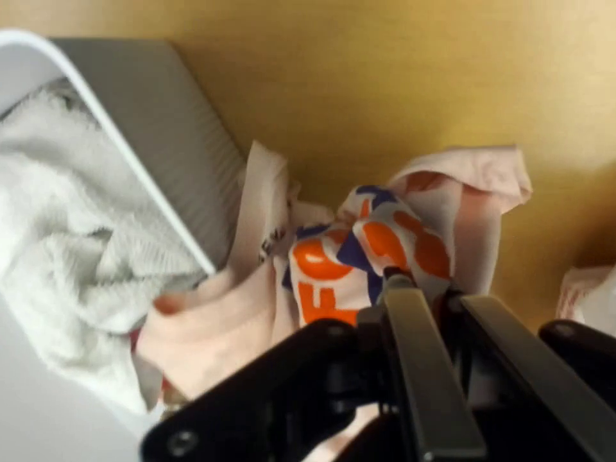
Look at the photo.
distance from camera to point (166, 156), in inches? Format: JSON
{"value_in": 10.0}

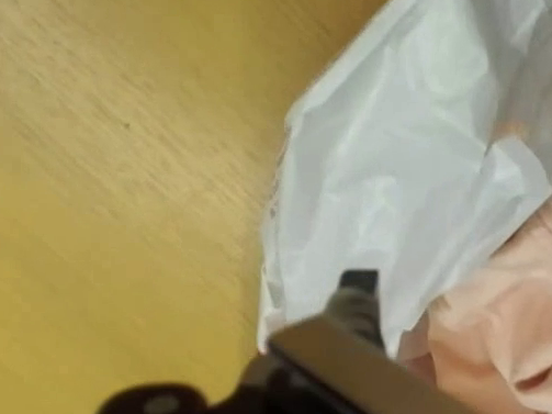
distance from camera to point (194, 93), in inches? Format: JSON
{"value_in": 13.6}

